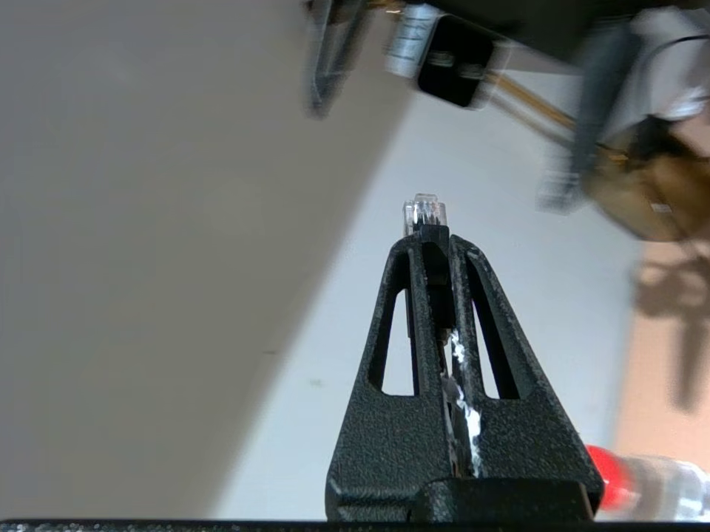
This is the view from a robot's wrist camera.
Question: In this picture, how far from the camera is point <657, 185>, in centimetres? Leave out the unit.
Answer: 55

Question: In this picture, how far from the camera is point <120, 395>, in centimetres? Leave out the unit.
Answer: 37

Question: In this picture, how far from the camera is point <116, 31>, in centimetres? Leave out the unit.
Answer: 46

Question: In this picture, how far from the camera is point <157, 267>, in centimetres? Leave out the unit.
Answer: 41

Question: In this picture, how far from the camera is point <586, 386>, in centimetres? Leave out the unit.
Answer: 54

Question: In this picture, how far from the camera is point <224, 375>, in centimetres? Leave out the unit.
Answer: 40

